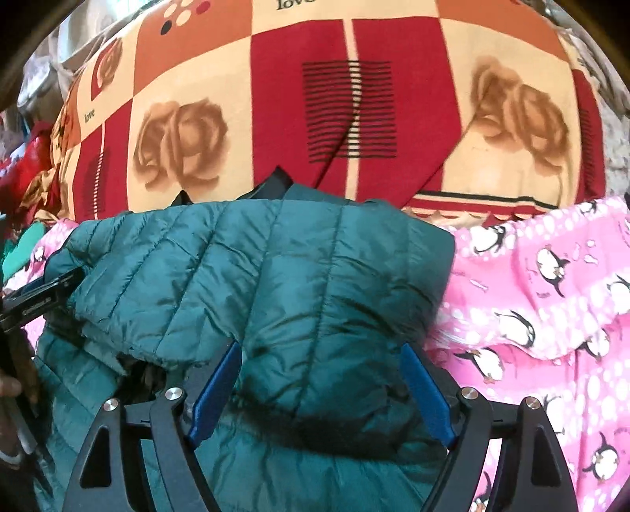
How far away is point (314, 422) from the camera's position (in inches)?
4.28

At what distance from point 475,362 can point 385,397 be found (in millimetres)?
115

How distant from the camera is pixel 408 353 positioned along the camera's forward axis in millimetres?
100

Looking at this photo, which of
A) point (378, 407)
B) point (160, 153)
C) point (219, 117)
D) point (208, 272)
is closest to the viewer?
point (378, 407)

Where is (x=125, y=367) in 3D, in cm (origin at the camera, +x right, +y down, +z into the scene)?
(-15.2, 7.0, 13.8)

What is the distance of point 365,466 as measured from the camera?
106mm

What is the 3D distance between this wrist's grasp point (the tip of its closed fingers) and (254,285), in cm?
6.0

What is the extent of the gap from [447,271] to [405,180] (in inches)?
5.06

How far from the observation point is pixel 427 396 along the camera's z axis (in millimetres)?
78

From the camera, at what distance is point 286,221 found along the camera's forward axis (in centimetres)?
18.2

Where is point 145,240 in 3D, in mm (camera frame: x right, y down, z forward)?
(-150, -34, 171)

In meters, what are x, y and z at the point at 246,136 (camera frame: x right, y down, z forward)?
(-0.089, -0.180, 0.259)

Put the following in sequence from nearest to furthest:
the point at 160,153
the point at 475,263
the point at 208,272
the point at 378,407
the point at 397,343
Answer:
1. the point at 378,407
2. the point at 397,343
3. the point at 208,272
4. the point at 475,263
5. the point at 160,153

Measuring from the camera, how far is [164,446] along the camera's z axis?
0.146 feet

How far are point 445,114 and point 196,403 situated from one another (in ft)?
1.116

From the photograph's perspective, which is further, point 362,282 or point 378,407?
point 362,282

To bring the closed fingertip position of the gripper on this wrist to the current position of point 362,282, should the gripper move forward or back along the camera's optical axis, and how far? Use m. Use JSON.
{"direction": "forward", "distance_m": 0.022}

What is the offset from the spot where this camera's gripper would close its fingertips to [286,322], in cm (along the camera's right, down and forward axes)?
(-1.9, -1.2, 0.8)

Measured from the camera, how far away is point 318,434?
110 millimetres

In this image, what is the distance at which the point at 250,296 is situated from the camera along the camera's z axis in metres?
0.151

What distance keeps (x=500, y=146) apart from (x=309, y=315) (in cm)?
31.9

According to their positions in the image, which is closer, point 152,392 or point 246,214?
point 152,392

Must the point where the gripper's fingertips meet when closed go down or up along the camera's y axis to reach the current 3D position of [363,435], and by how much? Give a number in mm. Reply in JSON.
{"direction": "down", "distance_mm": 46}

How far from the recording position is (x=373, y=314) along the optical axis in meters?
0.139

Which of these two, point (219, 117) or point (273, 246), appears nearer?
point (273, 246)

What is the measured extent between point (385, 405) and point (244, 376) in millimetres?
79

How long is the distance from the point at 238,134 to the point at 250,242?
0.188 meters
